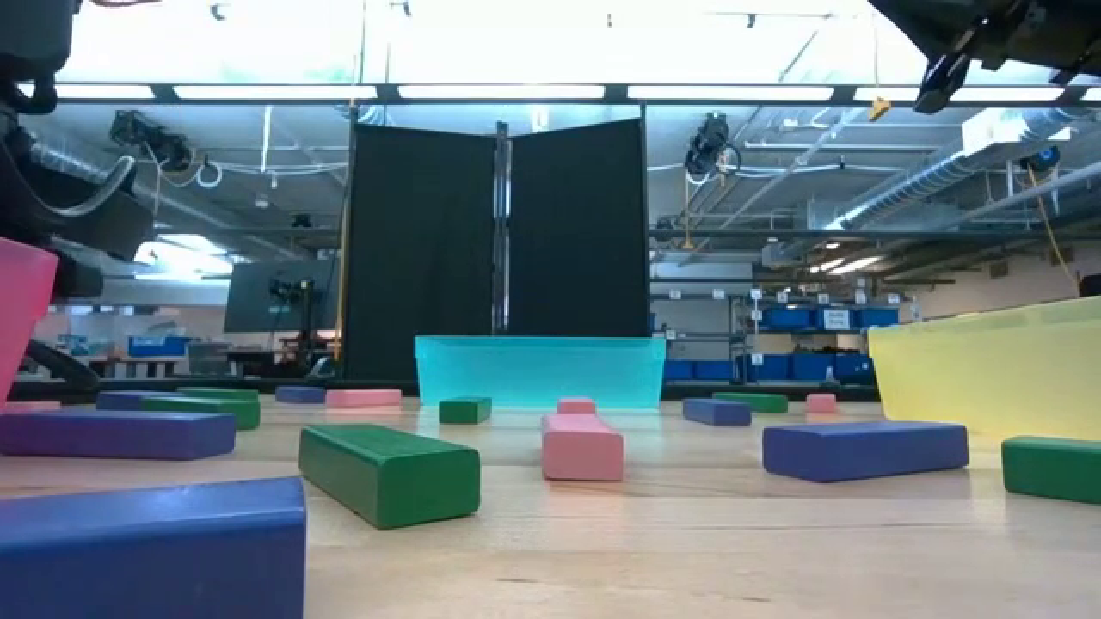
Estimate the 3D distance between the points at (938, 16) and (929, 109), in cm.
9.6
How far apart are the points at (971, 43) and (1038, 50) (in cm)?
4.3
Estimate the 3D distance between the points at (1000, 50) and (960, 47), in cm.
3.8
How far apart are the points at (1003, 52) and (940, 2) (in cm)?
5.7
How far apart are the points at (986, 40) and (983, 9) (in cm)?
4.2
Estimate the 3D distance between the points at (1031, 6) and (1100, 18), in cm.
3.7
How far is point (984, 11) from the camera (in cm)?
35.1
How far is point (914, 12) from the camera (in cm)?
38.3
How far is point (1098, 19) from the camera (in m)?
0.332
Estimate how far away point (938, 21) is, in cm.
38.1
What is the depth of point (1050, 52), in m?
0.353
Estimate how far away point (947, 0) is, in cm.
35.1
